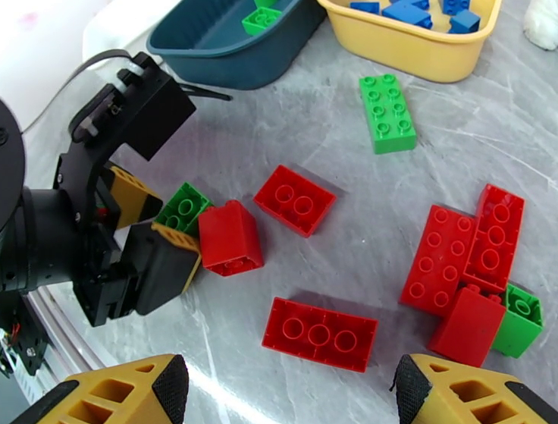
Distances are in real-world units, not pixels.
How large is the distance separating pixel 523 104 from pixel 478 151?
8.3 cm

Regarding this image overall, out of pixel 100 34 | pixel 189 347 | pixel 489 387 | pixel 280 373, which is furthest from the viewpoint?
pixel 100 34

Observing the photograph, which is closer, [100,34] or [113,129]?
[113,129]

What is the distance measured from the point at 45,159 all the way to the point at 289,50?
391mm

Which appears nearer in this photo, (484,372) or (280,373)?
(484,372)

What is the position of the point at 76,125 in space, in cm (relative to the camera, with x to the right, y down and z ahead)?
(-10.7, -4.6, 13.8)

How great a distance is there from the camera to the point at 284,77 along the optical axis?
0.936ft

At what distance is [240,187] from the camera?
0.252 m

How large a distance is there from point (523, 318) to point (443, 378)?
11.3 cm

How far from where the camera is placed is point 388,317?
18.6cm

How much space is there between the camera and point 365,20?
0.204 m

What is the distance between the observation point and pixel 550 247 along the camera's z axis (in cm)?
16.3

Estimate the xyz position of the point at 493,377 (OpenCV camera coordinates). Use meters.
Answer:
(0.059, 0.046, 0.063)

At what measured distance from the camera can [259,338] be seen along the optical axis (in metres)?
0.204

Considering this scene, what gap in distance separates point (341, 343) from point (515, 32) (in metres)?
0.371

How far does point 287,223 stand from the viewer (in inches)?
8.16

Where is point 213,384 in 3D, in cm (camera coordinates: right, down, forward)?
(-4.8, 12.3, 20.0)

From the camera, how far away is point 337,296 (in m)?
0.201

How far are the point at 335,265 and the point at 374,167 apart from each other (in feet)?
0.254

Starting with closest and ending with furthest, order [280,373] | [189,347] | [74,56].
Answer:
[280,373]
[189,347]
[74,56]

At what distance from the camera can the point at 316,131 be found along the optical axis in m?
0.252

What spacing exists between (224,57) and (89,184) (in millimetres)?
154

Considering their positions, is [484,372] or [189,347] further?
[189,347]
